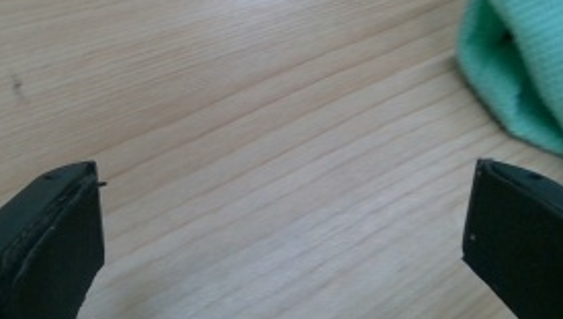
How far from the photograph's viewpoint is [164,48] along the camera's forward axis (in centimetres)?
17.2

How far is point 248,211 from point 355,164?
1.61 inches

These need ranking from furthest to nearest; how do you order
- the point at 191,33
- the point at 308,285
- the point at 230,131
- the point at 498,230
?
the point at 191,33 > the point at 230,131 > the point at 308,285 > the point at 498,230

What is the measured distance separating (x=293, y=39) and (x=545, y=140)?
100mm

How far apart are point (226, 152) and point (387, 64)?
3.04 inches

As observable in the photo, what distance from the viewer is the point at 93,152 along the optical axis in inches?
5.67

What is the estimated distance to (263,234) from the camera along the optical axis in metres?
0.14

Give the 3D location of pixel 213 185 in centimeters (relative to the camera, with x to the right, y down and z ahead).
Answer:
(-2.2, 0.8, 14.4)

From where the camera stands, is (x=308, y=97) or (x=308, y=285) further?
(x=308, y=97)

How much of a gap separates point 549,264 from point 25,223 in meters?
0.09

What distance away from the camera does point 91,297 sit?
0.12 meters

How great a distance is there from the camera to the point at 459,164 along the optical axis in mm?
161

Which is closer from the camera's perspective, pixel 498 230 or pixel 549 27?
pixel 498 230

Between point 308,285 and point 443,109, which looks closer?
point 308,285

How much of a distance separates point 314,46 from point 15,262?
0.479 feet

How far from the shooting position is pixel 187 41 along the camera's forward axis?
175 mm

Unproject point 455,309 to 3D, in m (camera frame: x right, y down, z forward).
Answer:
(0.050, 0.043, 0.133)

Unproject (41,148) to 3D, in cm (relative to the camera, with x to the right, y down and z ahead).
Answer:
(-8.1, -0.4, 14.2)

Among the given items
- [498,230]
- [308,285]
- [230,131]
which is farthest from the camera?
[230,131]

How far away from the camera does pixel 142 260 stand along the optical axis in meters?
0.13

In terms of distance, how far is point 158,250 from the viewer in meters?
0.13

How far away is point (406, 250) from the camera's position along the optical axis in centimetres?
14.2

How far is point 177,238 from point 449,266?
0.273 feet
